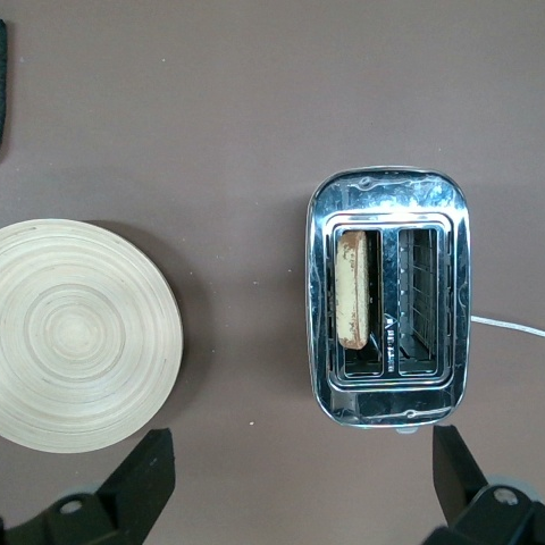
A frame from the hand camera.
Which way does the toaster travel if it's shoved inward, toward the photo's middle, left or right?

left

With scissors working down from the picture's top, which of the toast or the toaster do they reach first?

the toast

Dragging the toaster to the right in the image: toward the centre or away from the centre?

away from the centre

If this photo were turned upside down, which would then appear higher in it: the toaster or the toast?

the toaster

